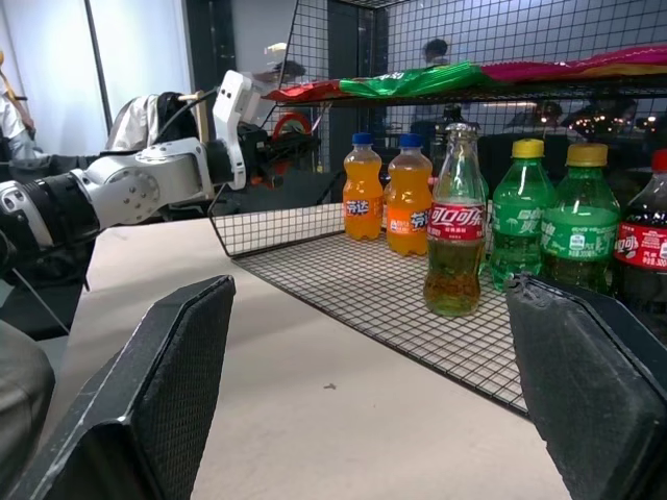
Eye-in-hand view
Query: Checking: how far is the spot at pixel column 369, row 265 from my camera right now? [mm] Answer in a sentence.
Result: I'd say 537 millimeters.
Query: How far is the spot at pixel column 639, row 294 located from the spot at pixel column 406, row 416? [mm] Tell me briefly.
Result: Estimated: 226 millimeters.
Query: Depth of the spot at pixel column 406, row 416 from the viewer? [mm] Answer in a sentence.
Result: The depth is 269 millimeters.
Query: please estimate depth for the spot at pixel column 79, row 214
[mm] Answer in a sentence.
Result: Its depth is about 342 millimeters.
Query: Could you estimate how far the spot at pixel column 162, row 271 is from the camera? [mm] Answer in a sentence.
Result: It's about 534 millimeters away.
Query: What depth does the camera see the spot at pixel column 639, row 294 at? [mm] Answer in a sentence.
Result: That's 336 millimeters.
Query: Is the spot at pixel column 345, row 448 in front of the spot at pixel column 193, row 165, as seen from the camera? True or false?
Result: True.
Query: Find the real distance, not the image one, between the spot at pixel column 193, row 165 and the spot at pixel column 345, row 448. [mm] Tell me briefly.
Result: Around 298 millimeters, point to point.
